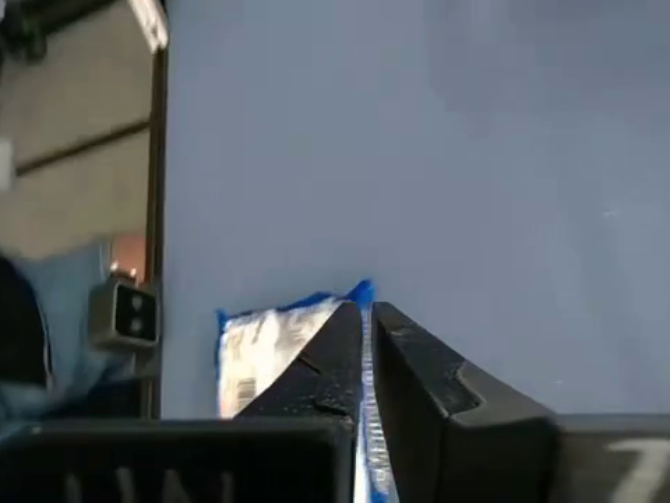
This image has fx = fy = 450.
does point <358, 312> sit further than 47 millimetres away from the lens yes
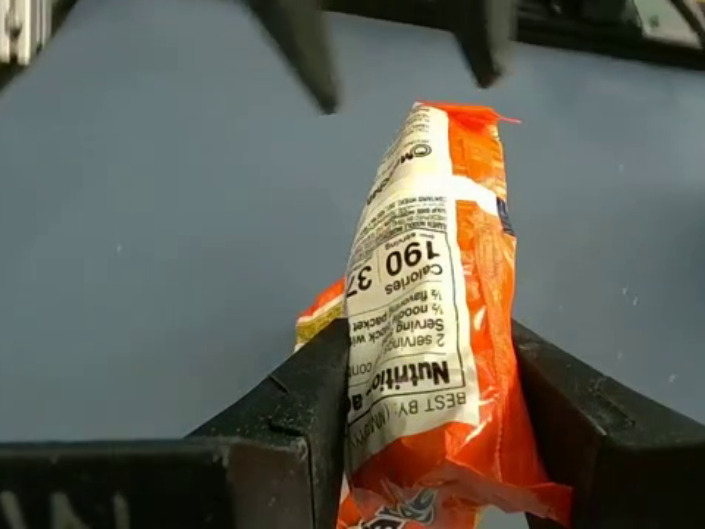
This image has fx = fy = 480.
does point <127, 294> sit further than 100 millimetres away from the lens yes
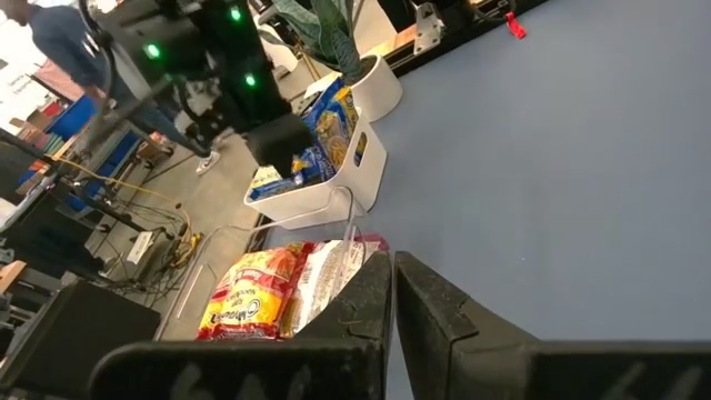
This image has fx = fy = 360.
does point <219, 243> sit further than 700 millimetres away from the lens no
